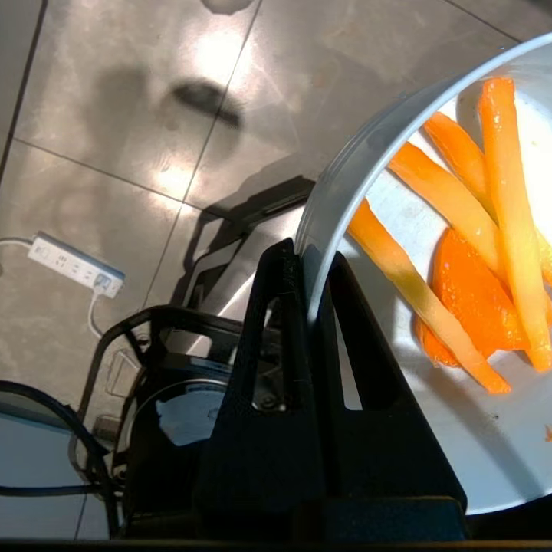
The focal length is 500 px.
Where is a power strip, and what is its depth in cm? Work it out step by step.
Position in the image: (52, 251)
Opposite edges: (32, 243), (120, 288)
Apparent size = √((120 − 32)² + (288 − 243)²) = 99 px
True size ≈ 21.1 cm
Depth = focal length × true size ÷ apparent size = 500 × 21.1 ÷ 99 = 106.6 cm
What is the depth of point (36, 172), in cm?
105.5
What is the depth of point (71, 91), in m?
1.00
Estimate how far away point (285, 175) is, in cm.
112.4
